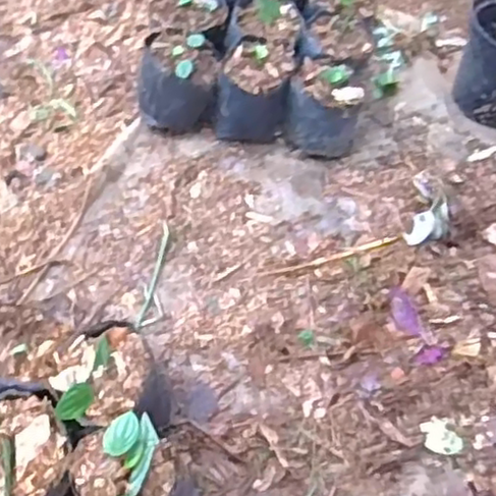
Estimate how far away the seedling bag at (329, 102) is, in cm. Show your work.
Edges: (333, 62), (314, 158)
Real size ≈ 12.4 cm
Size in pixels = √((333 - 314)² + (158 - 62)²) = 98 px
Focal length ≈ 710 px
Distance from the camera = focal length × real size / size in pixels = 710 × 12.4 / 98 = 89.8 cm
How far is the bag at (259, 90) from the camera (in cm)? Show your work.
Edges: (264, 40), (244, 144)
Real size ≈ 13.5 cm
Size in pixels = √((264 - 244)² + (144 - 40)²) = 106 px
Distance from the camera = focal length × real size / size in pixels = 710 × 13.5 / 106 = 90.4 cm
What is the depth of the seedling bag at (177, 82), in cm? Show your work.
Edges: (176, 30), (176, 135)
Real size ≈ 13.5 cm
Size in pixels = 135 - 30 = 105 px
Distance from the camera = focal length × real size / size in pixels = 710 × 13.5 / 105 = 91.3 cm
